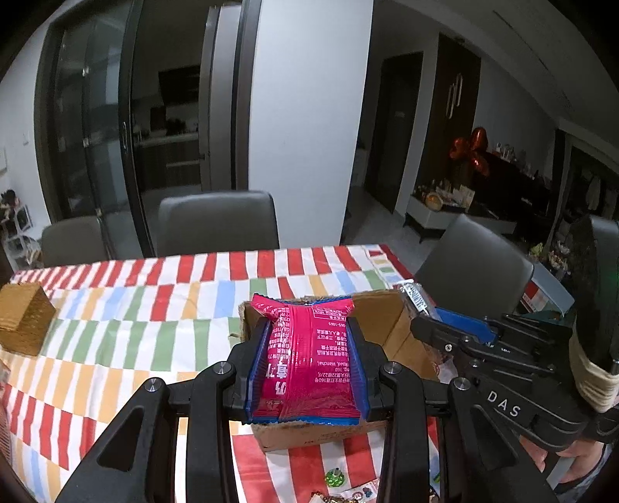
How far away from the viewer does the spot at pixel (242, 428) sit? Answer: Depth: 26.1 centimeters.
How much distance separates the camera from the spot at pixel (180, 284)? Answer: The camera is 47.4 centimeters from the spot at pixel (180, 284).
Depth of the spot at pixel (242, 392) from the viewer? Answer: Close to 6.9 centimeters.
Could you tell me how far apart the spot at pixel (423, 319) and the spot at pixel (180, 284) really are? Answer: It's about 48.8 centimeters.
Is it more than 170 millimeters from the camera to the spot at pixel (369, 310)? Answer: yes
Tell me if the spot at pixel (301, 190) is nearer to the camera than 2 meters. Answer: yes
